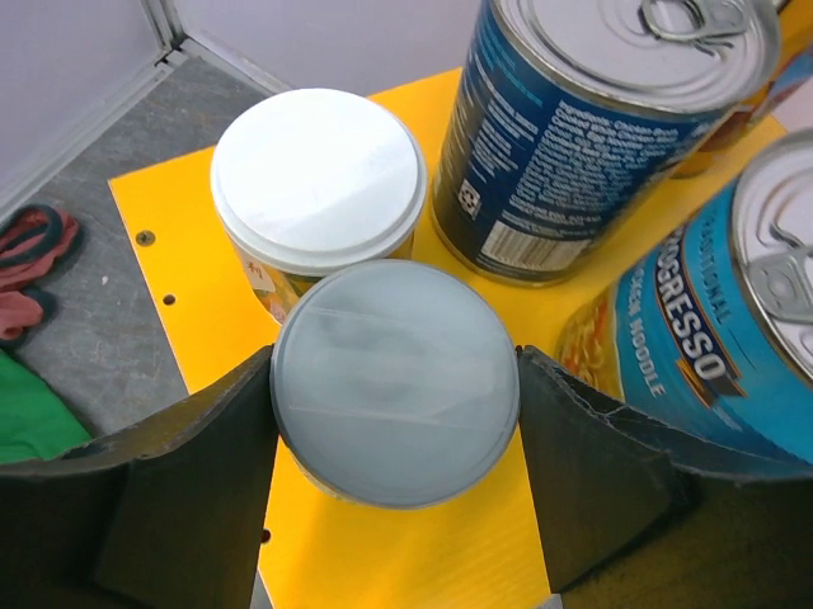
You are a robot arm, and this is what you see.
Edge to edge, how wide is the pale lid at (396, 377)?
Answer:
about 65 millimetres
